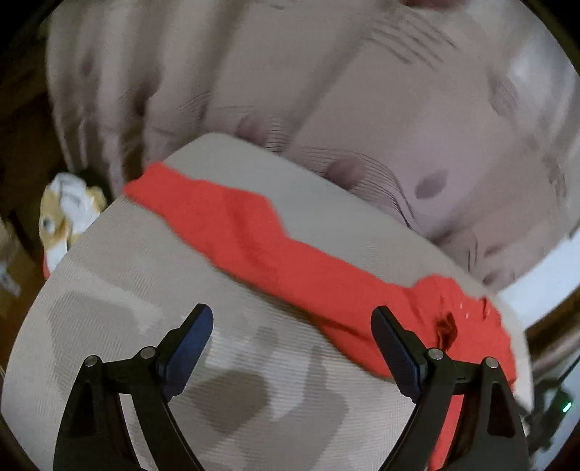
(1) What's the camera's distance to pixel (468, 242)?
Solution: Roughly 35 centimetres
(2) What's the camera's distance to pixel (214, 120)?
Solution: Roughly 30 centimetres
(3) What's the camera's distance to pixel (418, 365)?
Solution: Roughly 6 centimetres
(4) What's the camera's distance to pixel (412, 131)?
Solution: Roughly 26 centimetres
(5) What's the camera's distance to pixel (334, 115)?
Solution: Roughly 27 centimetres
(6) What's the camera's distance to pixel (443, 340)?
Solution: Roughly 20 centimetres
